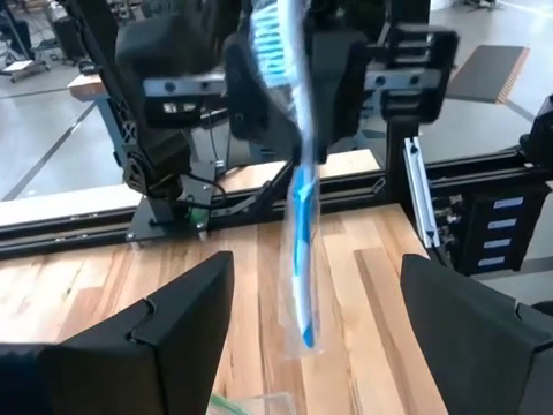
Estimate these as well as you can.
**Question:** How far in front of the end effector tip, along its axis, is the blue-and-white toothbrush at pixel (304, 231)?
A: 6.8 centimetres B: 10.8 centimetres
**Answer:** A: 6.8 centimetres

